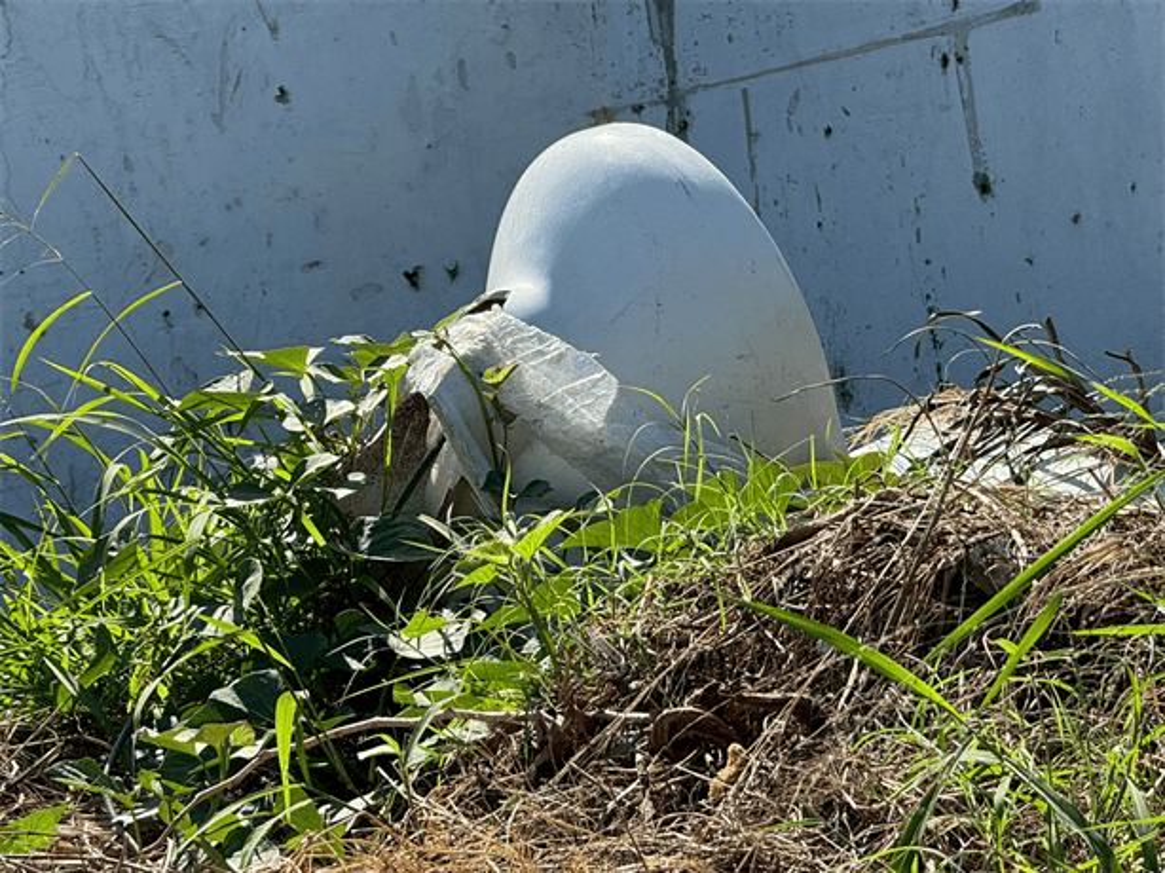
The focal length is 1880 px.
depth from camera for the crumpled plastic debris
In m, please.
~2.17 meters

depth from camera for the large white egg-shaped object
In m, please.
~2.24 meters

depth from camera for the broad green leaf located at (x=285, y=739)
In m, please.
~1.62 meters

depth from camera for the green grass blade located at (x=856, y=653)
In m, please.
~1.41 meters

